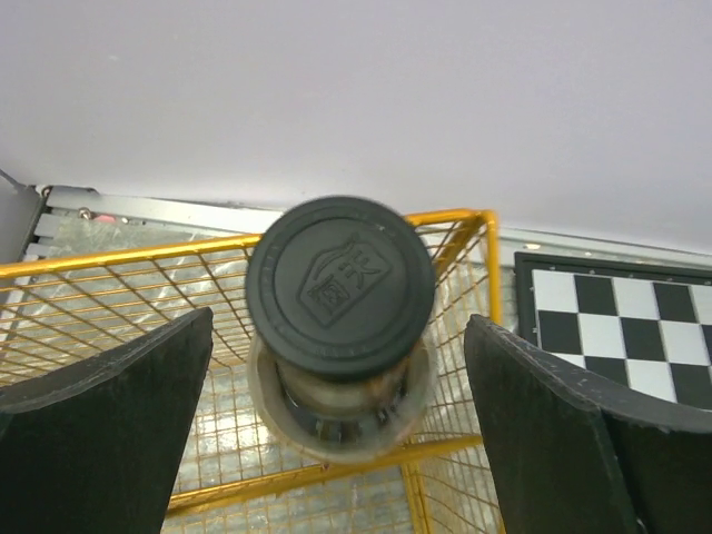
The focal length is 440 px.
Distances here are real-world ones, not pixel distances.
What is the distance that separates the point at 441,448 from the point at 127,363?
10.5 cm

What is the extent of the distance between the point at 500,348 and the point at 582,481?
0.043 meters

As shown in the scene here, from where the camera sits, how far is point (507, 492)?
0.107 metres

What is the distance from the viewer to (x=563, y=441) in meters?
0.079

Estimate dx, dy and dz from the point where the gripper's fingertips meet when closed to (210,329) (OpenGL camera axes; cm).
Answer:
(-4.4, -0.3, -0.1)

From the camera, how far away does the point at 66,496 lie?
0.076 metres

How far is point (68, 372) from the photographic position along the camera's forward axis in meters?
0.091

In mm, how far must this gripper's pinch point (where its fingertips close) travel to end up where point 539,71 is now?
176

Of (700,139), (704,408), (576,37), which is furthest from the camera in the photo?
(704,408)

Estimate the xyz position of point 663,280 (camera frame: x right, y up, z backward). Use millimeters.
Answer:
(270, -10, -376)

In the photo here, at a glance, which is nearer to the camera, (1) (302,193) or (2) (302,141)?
(2) (302,141)

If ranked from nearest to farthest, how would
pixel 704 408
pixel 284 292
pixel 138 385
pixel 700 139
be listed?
1. pixel 284 292
2. pixel 138 385
3. pixel 700 139
4. pixel 704 408

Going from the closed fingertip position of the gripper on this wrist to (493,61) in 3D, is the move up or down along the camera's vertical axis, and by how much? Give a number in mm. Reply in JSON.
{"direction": "up", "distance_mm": 125}

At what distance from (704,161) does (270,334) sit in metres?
0.327

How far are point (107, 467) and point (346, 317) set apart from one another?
0.063 meters

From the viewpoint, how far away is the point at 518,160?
298 millimetres

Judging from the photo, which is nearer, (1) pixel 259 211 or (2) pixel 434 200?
(2) pixel 434 200

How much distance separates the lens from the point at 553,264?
373 mm

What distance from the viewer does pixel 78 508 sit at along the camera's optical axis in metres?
0.080

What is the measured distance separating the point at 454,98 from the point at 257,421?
0.859 feet

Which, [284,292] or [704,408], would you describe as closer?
[284,292]

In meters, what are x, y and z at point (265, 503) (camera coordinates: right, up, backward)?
(-0.064, -0.167, -0.309)

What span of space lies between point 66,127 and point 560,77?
33.1 centimetres

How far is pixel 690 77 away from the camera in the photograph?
218mm

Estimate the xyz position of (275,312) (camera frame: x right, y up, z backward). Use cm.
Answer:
(-1.2, -0.6, -6.6)

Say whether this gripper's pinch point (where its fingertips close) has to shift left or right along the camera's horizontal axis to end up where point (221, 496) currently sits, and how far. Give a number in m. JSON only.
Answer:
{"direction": "left", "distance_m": 0.036}

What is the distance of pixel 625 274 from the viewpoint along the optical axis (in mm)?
375
